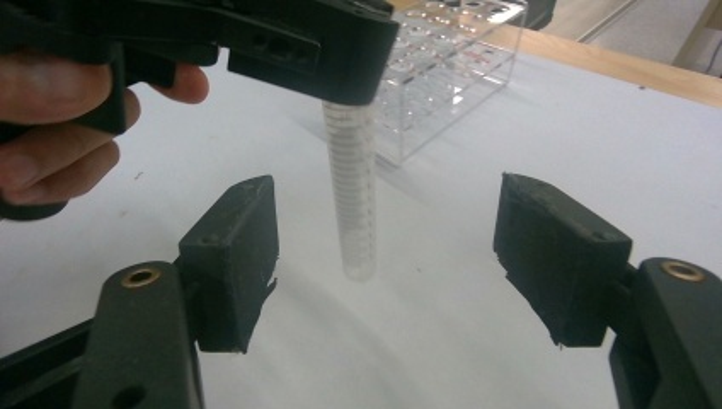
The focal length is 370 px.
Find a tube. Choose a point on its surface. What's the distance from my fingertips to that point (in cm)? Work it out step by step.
Where the fingertips would meet: pixel (389, 226), depth ≈ 11.2 cm
Tube: pixel (355, 191), depth ≈ 13.6 cm
Ahead = object depth - fingertip depth = 13.6 - 11.2 = 2.4 cm
Right of the fingertips ≈ -1.1 cm
Down from the fingertips ≈ -1.1 cm
Total distance = √(ahead² + right² + down²) = √(2.4² + (-1.1)² + (-1.1)²) = 2.9 cm
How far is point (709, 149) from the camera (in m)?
0.27
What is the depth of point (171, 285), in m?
0.07
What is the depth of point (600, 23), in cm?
192.6
